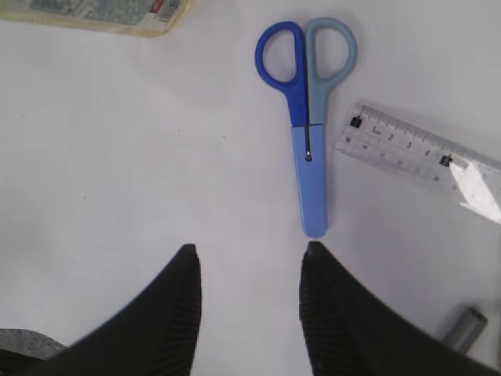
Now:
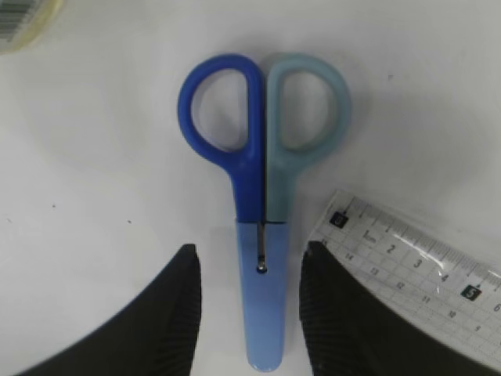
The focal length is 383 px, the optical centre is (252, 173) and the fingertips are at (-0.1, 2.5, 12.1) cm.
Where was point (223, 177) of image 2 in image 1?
[282, 98]
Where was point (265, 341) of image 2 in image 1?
[314, 210]
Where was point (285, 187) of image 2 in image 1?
[320, 101]
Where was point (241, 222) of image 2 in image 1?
[294, 126]
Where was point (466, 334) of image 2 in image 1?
[446, 192]
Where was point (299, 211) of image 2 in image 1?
[330, 120]
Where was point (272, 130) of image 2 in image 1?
[311, 65]
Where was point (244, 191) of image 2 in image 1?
[295, 106]
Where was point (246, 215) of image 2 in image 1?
[297, 122]
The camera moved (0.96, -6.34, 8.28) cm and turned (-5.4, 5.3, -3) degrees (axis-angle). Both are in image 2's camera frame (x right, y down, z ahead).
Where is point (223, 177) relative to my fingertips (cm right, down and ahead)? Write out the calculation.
In image 1: (282, 98)
Lens distortion: small
Without the rotation = (282, 98) rotated by (5.4, -5.3, 3) degrees = (252, 61)
Parallax in y = 61 - 177 = -116 px
Pixels from centre = 61 - 173 = -112 px
Depth = (focal length * move down - pixels from centre * move ahead) / parallax = (383 * (-6.34) - (-112) * 8.28) / (-116) = (-2428.22 - (-927.36)) / (-116) = -1500.86 / (-116) = 12.9 cm
Right of the camera = (x - centre x) * depth / focal length = (223 - 252) * 12.9 / 383 = -1.0 cm
Down from the camera = (y - centre y) * depth / focal length = (177 - 173) * 12.9 / 383 = 0.1 cm
From the fingertips = (right, down, depth) - fingertips = (-1.0, 0.1, 12.9) - (-0.1, 2.5, 12.1) = (-0.9, -2.4, 0.8) cm
Between the fingers? no
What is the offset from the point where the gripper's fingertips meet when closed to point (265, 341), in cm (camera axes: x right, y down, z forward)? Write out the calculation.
In image 1: (314, 210)
Lens distortion: small
Without the rotation = (314, 210) rotated by (5.4, -5.3, 3) degrees = (277, 176)
Parallax in y = 176 - 341 = -165 px
Pixels from centre = 176 - 173 = 3 px
Depth = (focal length * move down - pixels from centre * move ahead) / parallax = (383 * (-6.34) - 3 * 8.28) / (-165) = (-2428.22 - 24.84) / (-165) = -2453.06 / (-165) = 14.9 cm
Right of the camera = (x - centre x) * depth / focal length = (265 - 252) * 14.9 / 383 = 0.5 cm
Down from the camera = (y - centre y) * depth / focal length = (341 - 173) * 14.9 / 383 = 6.5 cm
From the fingertips = (right, down, depth) - fingertips = (0.5, 6.5, 14.9) - (-0.1, 2.5, 12.1) = (0.6, 4.0, 2.8) cm
Between the fingers? no
